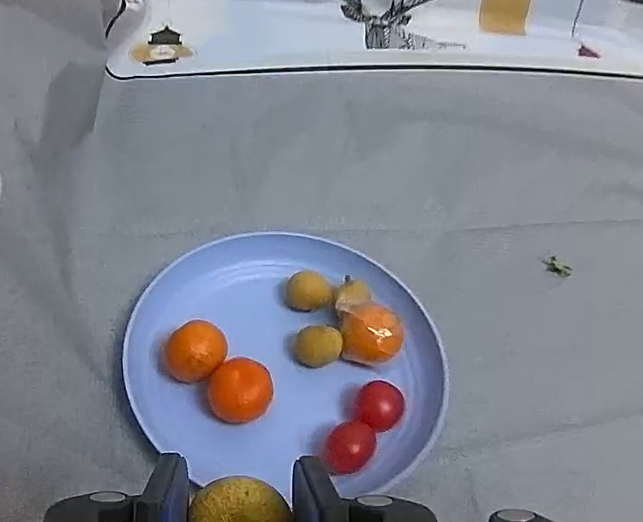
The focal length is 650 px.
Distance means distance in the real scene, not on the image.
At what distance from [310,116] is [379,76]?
9.7 centimetres

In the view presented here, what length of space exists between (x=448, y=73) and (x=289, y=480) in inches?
17.35

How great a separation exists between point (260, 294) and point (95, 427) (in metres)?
0.146

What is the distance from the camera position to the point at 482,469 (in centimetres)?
38.4

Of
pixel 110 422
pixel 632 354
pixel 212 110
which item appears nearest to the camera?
pixel 110 422

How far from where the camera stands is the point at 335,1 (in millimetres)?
679

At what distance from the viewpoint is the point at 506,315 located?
0.467 metres

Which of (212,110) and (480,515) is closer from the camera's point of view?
(480,515)

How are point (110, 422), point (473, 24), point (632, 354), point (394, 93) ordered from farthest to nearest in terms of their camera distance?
point (473, 24) → point (394, 93) → point (632, 354) → point (110, 422)

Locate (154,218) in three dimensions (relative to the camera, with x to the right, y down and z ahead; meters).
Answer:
(-0.121, -0.032, 0.463)

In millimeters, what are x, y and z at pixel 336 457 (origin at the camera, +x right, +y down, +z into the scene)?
(10, 109, 351)

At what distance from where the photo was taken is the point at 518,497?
14.73 inches

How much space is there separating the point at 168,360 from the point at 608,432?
30.2 centimetres

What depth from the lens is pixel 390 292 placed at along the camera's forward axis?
0.436 metres

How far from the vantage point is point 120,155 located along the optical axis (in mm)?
502

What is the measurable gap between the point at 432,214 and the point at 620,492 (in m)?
0.258

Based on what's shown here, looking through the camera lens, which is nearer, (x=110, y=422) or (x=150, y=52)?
(x=110, y=422)

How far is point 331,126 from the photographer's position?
1.853ft

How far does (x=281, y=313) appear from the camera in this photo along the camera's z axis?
1.391 ft

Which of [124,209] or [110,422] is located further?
[124,209]

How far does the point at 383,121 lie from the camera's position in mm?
577

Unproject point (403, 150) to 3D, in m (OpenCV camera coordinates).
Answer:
(0.072, -0.096, 0.558)

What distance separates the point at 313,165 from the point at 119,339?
226 mm
